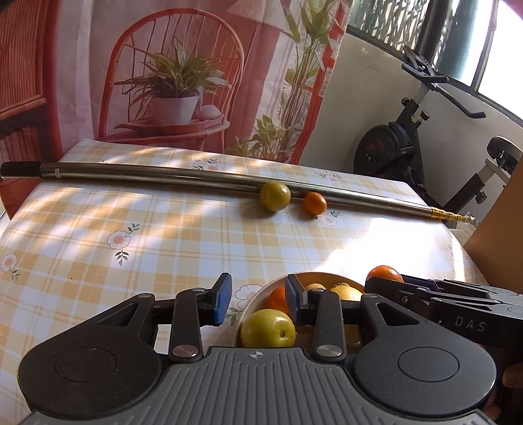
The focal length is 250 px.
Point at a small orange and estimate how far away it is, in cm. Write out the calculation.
Position in the image: (314, 203)
Endpoints: (305, 196), (324, 211)
Apparent span = √((324 - 305)² + (211 - 196)²) = 24 px
Real span ≈ 4.0 cm
Distance = focal length · real span / apparent span = 250 · 4.0 / 24 = 41.7 cm
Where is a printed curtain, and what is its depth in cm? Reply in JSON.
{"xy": [183, 72], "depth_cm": 53.9}
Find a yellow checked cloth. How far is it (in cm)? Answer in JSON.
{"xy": [98, 235], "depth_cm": 26.4}
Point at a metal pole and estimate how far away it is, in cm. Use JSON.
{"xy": [157, 172], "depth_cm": 35.7}
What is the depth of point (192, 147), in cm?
71.8
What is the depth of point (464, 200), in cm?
72.8
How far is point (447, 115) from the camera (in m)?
0.99
